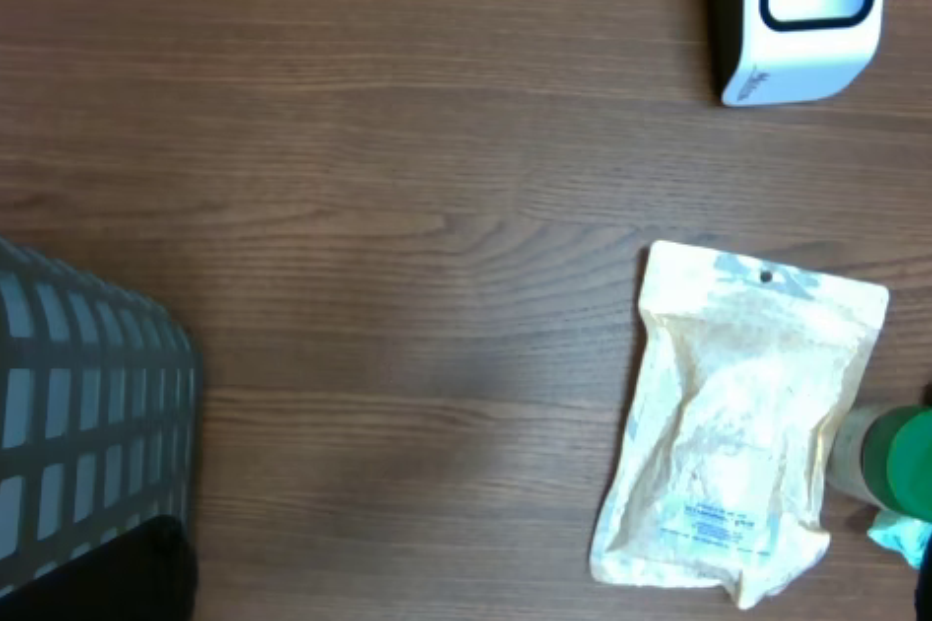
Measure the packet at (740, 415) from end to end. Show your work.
Physical size ≈ 21.7 cm
Endpoints: (706, 586), (771, 263)
Size in pixels = √((771 − 706)² + (586 − 263)²) = 329 px
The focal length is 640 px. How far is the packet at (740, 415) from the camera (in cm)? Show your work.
Distance from the camera = focal length × physical size / size in pixels = 640 × 21.7 / 329 = 42.2 cm
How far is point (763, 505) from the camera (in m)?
0.407
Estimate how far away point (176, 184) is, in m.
0.421
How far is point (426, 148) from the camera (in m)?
0.433
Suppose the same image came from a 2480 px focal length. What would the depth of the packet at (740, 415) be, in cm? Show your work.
Distance from the camera = focal length × physical size / size in pixels = 2480 × 21.7 / 329 = 163.6 cm
